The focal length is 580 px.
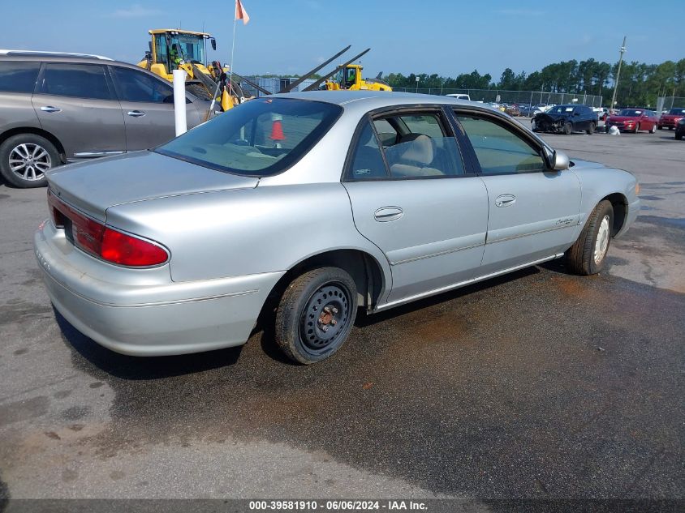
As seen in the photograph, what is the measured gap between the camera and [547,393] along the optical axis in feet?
10.8

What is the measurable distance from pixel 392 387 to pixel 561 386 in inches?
39.6

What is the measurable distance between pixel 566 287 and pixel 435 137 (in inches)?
80.4

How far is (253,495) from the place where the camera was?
2.39 m

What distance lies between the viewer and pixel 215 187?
2.94 m

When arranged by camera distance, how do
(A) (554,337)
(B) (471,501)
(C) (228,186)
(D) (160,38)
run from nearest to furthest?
(B) (471,501) < (C) (228,186) < (A) (554,337) < (D) (160,38)

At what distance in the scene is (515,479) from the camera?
2.57 meters

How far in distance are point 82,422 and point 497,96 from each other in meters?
51.4

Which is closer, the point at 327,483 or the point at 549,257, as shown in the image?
the point at 327,483

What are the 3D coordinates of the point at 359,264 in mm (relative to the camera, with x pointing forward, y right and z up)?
(3555, 107, -50)

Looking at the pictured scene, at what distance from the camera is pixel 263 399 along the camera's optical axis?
3.10m

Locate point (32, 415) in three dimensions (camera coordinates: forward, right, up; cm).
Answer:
(285, -153, -79)

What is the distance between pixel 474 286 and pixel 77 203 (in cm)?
326

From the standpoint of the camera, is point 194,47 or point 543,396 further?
point 194,47

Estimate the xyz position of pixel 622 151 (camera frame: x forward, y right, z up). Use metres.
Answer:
(20.18, 9.80, 3.69)

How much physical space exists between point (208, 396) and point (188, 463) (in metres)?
0.56

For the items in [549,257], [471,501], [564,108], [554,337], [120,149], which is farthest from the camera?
[564,108]

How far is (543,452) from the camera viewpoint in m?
2.76

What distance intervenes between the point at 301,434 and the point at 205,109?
723 centimetres

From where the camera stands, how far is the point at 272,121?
3709 mm

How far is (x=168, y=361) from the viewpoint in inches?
135

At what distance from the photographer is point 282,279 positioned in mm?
3219

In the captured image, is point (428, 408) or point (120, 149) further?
point (120, 149)
